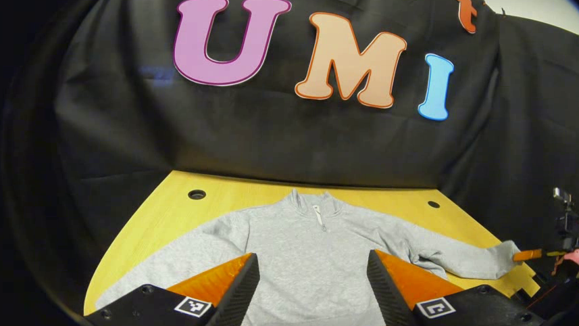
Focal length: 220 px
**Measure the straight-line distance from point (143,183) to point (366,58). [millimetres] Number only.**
822

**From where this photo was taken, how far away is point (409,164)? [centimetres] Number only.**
69.7

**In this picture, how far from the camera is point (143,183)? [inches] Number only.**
23.3

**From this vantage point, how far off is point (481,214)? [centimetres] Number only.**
66.9

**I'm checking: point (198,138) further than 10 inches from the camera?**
yes

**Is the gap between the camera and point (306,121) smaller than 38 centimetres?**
no

